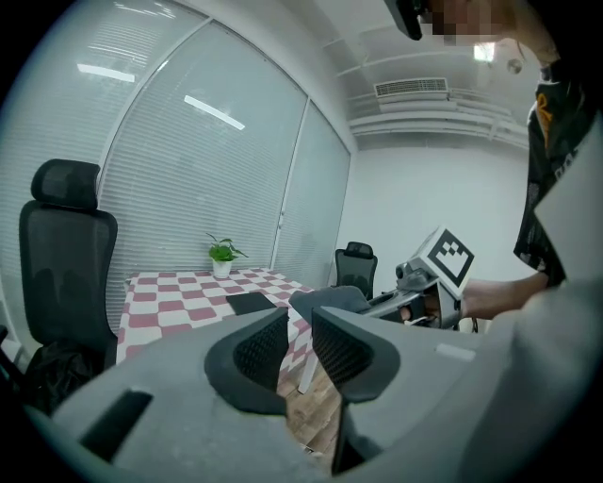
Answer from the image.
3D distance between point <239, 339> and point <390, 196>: 223.3 centimetres
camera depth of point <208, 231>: 71.8 centimetres
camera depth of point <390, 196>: 176.7 centimetres
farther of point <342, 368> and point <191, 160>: point <191, 160>
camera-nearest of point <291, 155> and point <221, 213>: point <221, 213>
